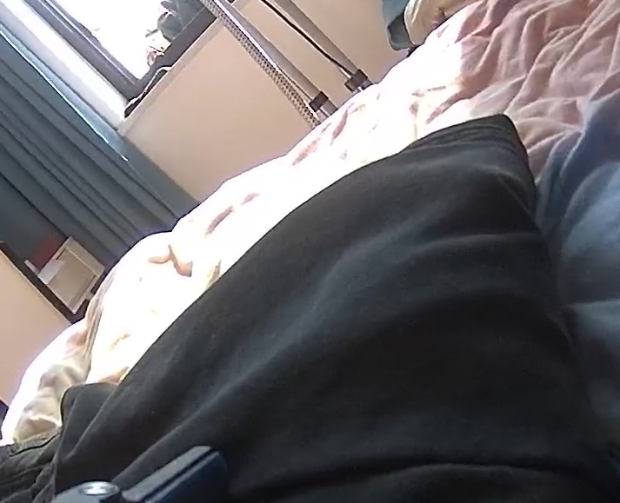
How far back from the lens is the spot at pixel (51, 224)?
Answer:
I'd say 79 in.
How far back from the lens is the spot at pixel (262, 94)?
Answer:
I'd say 69 in.
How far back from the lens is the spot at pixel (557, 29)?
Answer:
I'd say 15 in.
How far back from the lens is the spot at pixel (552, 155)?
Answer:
I'd say 10 in.
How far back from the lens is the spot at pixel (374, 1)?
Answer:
I'd say 63 in.
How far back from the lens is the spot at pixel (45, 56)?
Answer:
I'd say 72 in.
